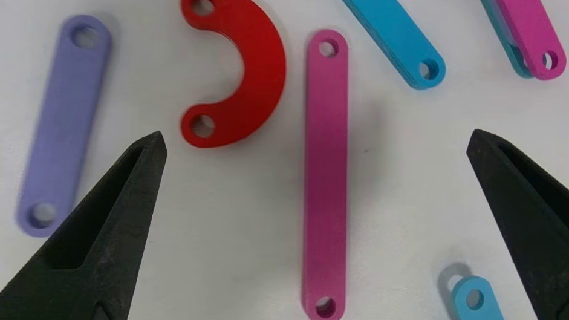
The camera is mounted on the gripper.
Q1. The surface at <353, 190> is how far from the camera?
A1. around 17.9 cm

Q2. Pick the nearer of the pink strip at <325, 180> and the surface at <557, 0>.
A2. the pink strip at <325, 180>

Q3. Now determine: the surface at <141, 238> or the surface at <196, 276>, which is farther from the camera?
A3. the surface at <196, 276>

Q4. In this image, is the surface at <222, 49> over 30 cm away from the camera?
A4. no

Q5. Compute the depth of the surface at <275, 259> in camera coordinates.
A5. around 17.1 cm

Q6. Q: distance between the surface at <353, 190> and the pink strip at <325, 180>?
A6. around 1.7 cm

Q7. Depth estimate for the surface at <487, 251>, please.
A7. around 19.0 cm

